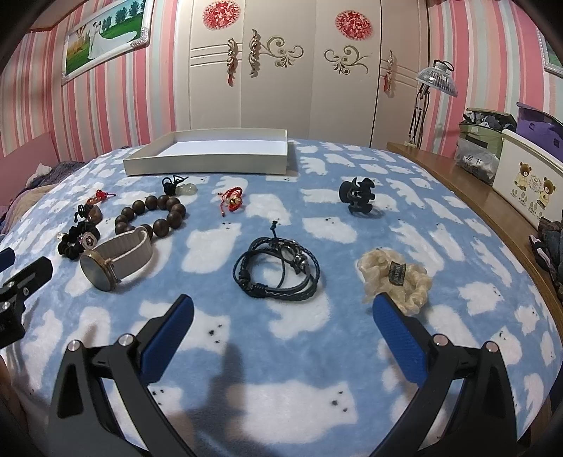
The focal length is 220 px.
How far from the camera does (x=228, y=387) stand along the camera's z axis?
10.2cm

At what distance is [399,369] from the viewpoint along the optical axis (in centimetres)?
11.0

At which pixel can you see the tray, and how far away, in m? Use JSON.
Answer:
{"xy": [208, 163], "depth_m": 0.341}

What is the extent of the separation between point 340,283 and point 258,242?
83mm

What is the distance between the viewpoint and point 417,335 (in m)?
0.067

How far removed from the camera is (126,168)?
337 millimetres

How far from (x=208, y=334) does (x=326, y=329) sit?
83 millimetres

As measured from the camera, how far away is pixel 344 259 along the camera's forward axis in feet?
0.656

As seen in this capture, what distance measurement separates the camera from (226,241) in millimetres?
211

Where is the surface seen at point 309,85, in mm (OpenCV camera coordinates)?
(154, -822, 1023)

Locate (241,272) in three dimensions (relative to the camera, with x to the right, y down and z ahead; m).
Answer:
(-0.033, 0.034, 0.169)

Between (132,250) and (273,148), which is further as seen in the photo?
(273,148)

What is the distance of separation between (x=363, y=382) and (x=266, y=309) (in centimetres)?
8.8

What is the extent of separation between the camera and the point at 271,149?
47.8 cm

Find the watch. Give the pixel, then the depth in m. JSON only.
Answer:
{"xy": [116, 260], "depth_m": 0.142}

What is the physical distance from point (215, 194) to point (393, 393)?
298 mm

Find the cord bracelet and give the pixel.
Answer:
(276, 269)

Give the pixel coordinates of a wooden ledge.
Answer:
(468, 197)

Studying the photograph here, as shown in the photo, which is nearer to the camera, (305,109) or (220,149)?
(220,149)

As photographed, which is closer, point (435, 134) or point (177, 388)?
point (177, 388)

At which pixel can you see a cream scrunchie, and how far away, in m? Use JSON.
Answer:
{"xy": [396, 276], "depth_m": 0.157}

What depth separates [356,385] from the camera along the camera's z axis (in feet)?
0.343
